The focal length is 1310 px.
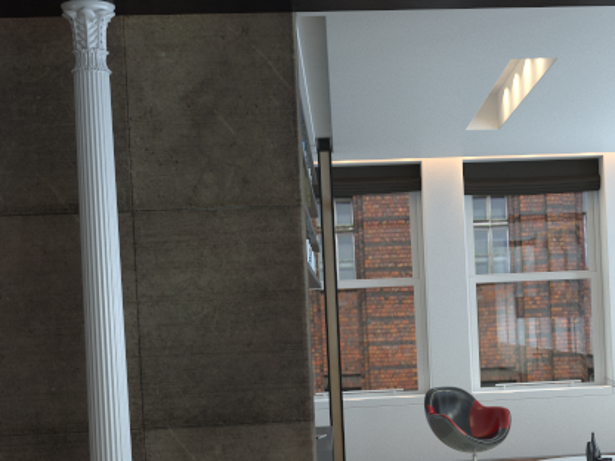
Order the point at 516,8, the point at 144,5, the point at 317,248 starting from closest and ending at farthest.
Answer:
1. the point at 144,5
2. the point at 516,8
3. the point at 317,248

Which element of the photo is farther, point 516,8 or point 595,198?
point 595,198

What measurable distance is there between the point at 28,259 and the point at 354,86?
10.5 feet

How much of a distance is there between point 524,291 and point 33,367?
7.84 m

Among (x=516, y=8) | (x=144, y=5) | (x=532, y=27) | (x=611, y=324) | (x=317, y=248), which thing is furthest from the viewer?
(x=611, y=324)

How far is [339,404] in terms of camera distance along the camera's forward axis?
1146 cm

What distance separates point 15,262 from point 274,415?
1365mm

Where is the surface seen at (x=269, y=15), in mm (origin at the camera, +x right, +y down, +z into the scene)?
(-164, -990, 6260)

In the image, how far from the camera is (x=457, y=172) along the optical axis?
13.0 m

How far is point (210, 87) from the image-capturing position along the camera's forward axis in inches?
246

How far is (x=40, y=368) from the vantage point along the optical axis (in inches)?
243

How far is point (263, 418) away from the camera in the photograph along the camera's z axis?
6.13m

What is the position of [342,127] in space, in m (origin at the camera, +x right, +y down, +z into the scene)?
(0.29, -0.81, 10.63)

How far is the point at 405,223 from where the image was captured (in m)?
13.3

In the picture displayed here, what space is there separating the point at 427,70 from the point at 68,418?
11.0ft

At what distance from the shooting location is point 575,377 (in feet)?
43.1

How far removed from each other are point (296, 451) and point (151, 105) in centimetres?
173

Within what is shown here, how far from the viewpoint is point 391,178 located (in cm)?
1323

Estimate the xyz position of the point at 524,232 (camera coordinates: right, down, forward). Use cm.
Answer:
(221, 1, 1330)

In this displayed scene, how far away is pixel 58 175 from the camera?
623 centimetres

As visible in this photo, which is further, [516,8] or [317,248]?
[317,248]

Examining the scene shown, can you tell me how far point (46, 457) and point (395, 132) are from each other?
5.50 metres

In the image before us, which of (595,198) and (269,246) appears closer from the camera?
(269,246)
